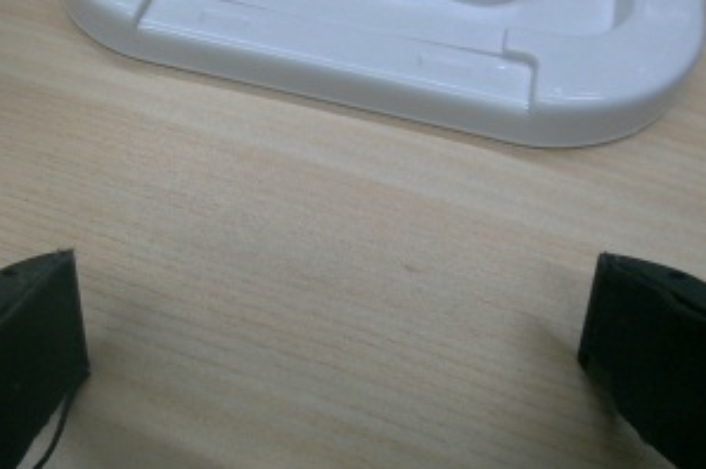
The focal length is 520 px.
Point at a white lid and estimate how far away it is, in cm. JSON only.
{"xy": [529, 48], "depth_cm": 11.7}
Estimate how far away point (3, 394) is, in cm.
6.3
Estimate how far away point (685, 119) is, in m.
0.122
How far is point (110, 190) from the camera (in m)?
0.114
